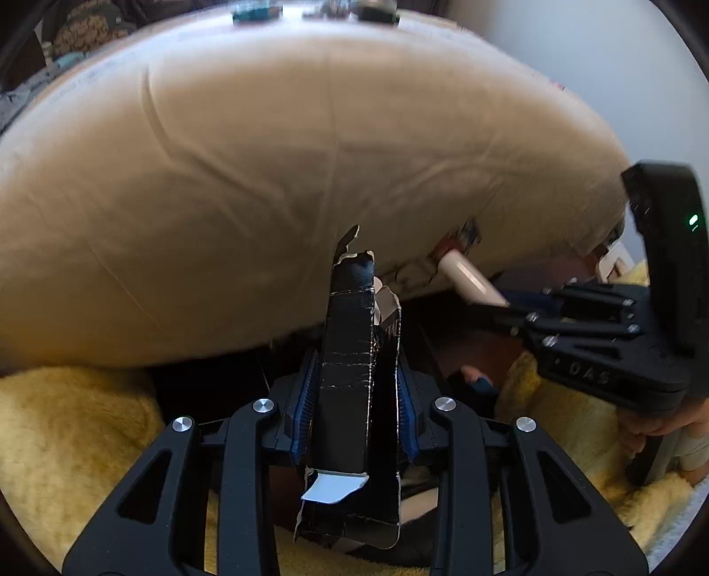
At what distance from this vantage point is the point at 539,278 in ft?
2.303

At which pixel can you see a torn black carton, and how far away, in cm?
(350,390), 8.5 cm

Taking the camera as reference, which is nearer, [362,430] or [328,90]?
[362,430]

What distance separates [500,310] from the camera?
0.464 ft

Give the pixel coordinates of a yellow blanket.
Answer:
[66,434]

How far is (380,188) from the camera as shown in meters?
0.142

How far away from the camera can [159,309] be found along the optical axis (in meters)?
0.140

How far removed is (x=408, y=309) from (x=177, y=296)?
26.1 centimetres

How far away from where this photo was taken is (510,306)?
13.9 cm

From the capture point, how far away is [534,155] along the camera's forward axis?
0.542 ft

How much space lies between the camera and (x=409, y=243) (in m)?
0.192

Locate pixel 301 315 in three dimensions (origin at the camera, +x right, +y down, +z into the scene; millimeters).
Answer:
(-44, 24, 224)

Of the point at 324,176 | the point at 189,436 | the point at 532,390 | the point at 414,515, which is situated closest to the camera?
the point at 189,436

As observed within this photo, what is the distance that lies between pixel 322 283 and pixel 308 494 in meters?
0.143

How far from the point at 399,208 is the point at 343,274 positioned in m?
0.069

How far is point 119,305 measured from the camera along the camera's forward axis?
0.394 feet

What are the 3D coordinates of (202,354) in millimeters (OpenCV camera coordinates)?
(-135, 61, 210)

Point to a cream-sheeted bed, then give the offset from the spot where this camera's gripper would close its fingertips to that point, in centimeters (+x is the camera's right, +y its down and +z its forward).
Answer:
(266, 177), offset (-4.0, -8.5, -1.6)

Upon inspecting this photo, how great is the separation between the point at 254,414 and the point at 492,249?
26.3 centimetres

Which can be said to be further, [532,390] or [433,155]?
[532,390]
